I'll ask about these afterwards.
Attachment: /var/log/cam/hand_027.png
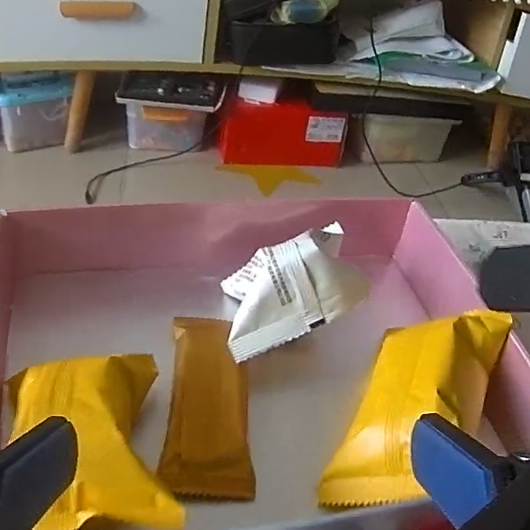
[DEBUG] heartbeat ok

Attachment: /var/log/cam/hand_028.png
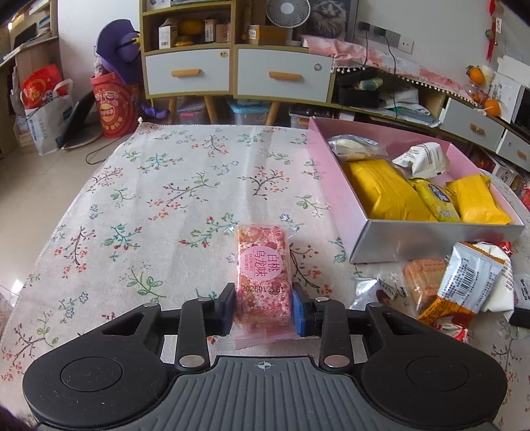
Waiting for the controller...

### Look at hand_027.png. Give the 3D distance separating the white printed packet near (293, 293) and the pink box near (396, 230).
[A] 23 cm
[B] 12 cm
B

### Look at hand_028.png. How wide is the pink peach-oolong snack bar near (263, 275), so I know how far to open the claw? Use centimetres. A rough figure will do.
3 cm

